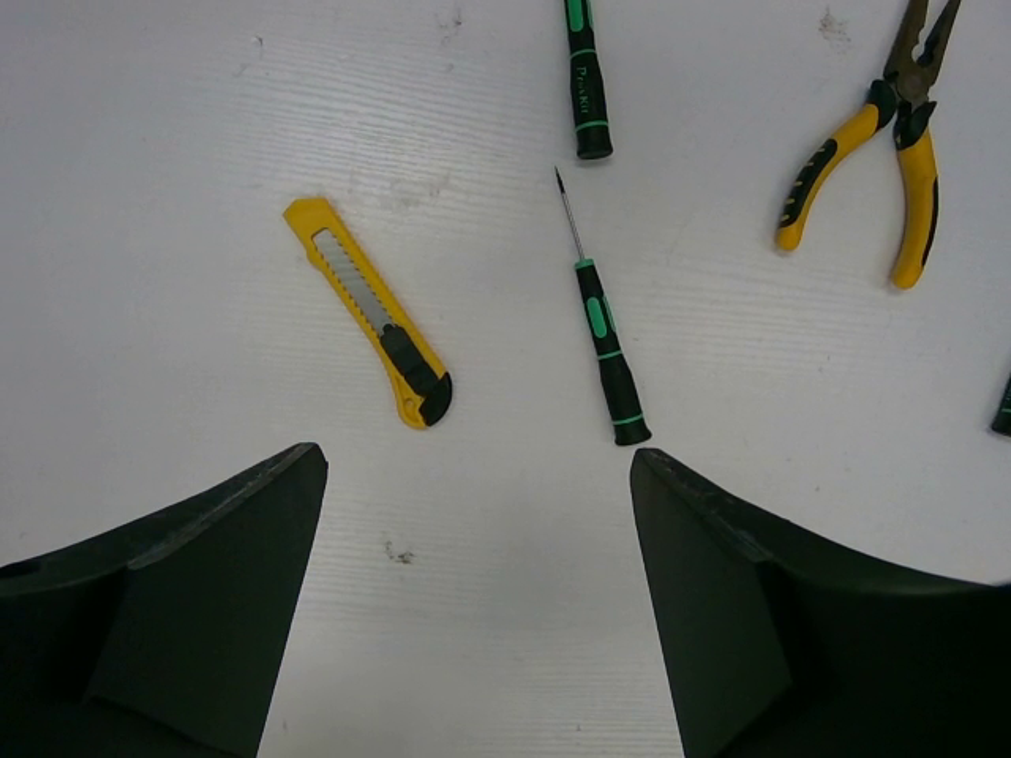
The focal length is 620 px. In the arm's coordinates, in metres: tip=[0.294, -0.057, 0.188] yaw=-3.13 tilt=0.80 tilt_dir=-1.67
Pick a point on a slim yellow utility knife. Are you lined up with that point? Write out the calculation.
Slim yellow utility knife: at (419, 378)
Going straight down, the gripper lands at: (451, 394)
Gap right in the image ≈ -0.017 m
Gap up in the image ≈ 0.009 m
Image right, in the arm's axes = (cos(yaw), sin(yaw)) = (cos(-3.13), sin(-3.13)) = (-1.000, -0.012)
Image up, in the arm's axes = (-sin(yaw), cos(yaw)) = (0.012, -1.000)
Move = gap right × image right + gap up × image up = -0.017 × (-1.000, -0.012) + 0.009 × (0.012, -1.000) = (0.017, -0.009) m
Target = tip + move = (0.294, -0.057) + (0.017, -0.009) = (0.311, -0.066) m
Length of the move = √(0.017² + (-0.009)²) = 0.019 m
Lined up (within 0.02 m)? 0.019 < 0.02, so yes
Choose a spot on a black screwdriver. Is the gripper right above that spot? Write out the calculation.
Black screwdriver: at (616, 375)
Going straight down, the gripper lands at: (451, 394)
Gap right in the image ≈ 0.083 m
Gap up in the image ≈ 0.011 m
Image right, in the arm's axes = (cos(yaw), sin(yaw)) = (cos(-3.13), sin(-3.13)) = (-1.000, -0.012)
Image up, in the arm's axes = (-sin(yaw), cos(yaw)) = (0.012, -1.000)
Move = gap right × image right + gap up × image up = 0.083 × (-1.000, -0.012) + 0.011 × (0.012, -1.000) = (-0.083, -0.012) m
Target = tip + move = (0.294, -0.057) + (-0.083, -0.012) = (0.211, -0.069) m
Length of the move = √((-0.083)² + (-0.012)²) = 0.084 m
Lined up (within 0.02 m)? 0.084 ≥ 0.02, so no
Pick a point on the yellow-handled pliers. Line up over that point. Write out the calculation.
Yellow-handled pliers: at (901, 93)
Going straight down, the gripper lands at: (451, 394)
Gap right in the image ≈ 0.228 m
Gap up in the image ≈ 0.154 m
Image right, in the arm's axes = (cos(yaw), sin(yaw)) = (cos(-3.13), sin(-3.13)) = (-1.000, -0.012)
Image up, in the arm's axes = (-sin(yaw), cos(yaw)) = (0.012, -1.000)
Move = gap right × image right + gap up × image up = 0.228 × (-1.000, -0.012) + 0.154 × (0.012, -1.000) = (-0.226, -0.157) m
Target = tip + move = (0.294, -0.057) + (-0.226, -0.157) = (0.068, -0.214) m
Length of the move = √((-0.226)² + (-0.157)²) = 0.275 m
Already lined up (within 0.02 m)? 0.275 ≥ 0.02, so no
